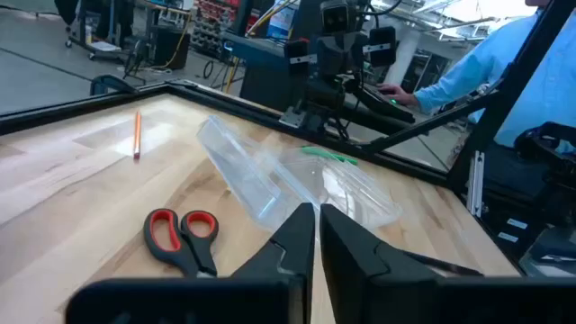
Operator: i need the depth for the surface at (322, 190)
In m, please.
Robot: Looks like 0.48 meters.
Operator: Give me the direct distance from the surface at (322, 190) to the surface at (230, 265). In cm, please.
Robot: Around 23 centimeters.
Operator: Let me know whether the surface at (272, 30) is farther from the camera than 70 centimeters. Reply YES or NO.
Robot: YES
